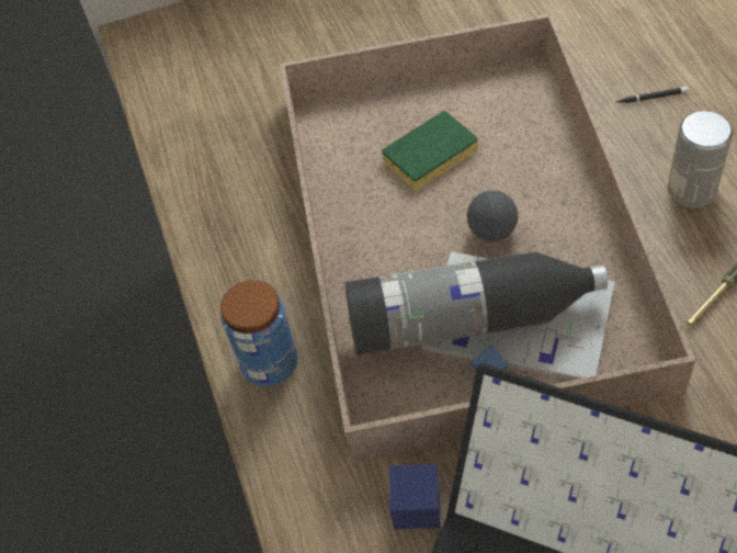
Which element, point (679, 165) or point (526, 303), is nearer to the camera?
point (526, 303)

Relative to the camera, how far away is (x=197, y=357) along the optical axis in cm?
209.9

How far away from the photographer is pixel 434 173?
1.440 meters

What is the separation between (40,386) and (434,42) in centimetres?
109.2

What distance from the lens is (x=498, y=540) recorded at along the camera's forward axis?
1133 millimetres

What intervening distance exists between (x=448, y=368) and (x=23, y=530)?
3.367 ft

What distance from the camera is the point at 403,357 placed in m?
1.289

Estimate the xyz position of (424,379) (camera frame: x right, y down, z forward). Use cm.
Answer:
(6.8, 12.4, 126.8)

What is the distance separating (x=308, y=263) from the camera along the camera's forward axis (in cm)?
139.0

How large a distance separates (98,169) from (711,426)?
5.381ft

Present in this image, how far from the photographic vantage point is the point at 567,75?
146.7 centimetres

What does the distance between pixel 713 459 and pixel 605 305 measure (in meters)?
0.320

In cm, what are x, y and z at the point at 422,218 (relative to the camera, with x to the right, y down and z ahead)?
(7.3, -7.7, 141.1)

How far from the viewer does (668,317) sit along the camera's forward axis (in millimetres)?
1214

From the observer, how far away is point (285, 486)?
1.209 metres

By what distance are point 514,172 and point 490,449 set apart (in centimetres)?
47.5

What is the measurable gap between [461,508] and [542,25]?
74.2 cm

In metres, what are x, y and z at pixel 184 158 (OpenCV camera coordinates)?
(-0.263, -0.169, 1.522)

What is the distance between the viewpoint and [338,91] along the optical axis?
156.2 centimetres
